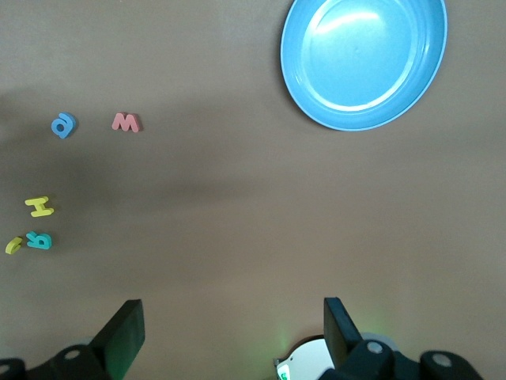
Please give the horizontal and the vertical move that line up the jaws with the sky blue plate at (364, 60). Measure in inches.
5.9 inches right, then 7.8 inches up.
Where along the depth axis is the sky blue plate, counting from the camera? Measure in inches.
15.1 inches.
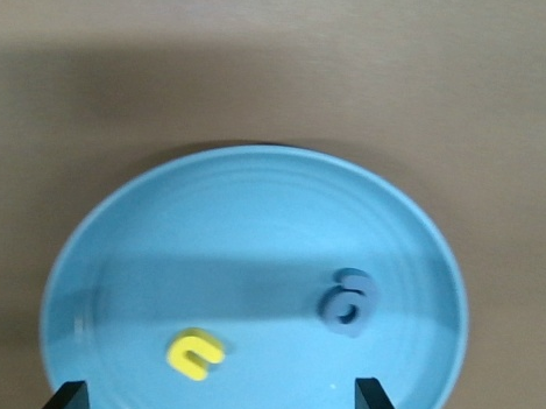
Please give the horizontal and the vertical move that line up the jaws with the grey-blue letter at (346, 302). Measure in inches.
2.2 inches right, then 0.5 inches up.
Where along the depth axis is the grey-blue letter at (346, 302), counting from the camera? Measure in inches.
8.7 inches.
